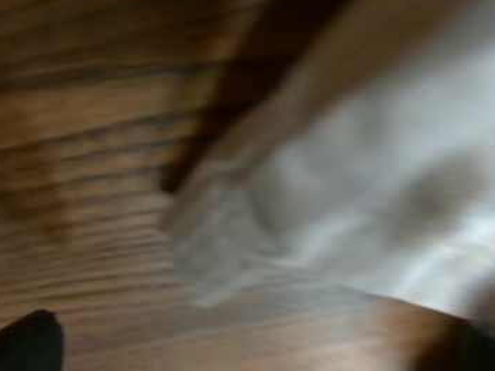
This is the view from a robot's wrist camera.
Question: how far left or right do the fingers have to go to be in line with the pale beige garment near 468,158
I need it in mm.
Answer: Right 45 mm

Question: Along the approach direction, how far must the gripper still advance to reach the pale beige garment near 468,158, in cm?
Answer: 2.1 cm

